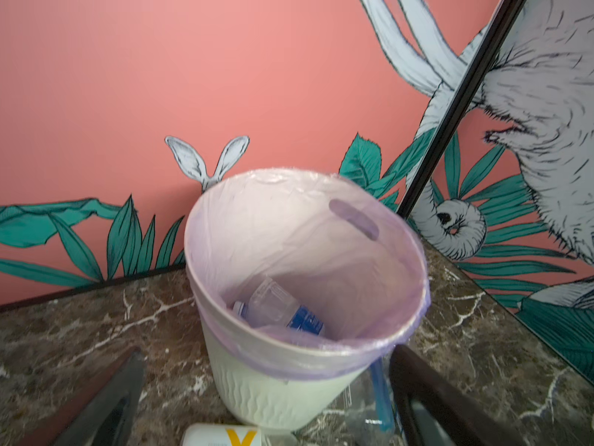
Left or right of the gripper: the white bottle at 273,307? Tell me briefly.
Looks like right.
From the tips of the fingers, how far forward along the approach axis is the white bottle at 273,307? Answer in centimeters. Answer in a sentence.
It's 30.8 centimeters.
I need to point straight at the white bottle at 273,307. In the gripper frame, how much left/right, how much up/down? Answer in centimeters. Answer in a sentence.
Shift 2.1 centimeters to the right and 29.0 centimeters down.
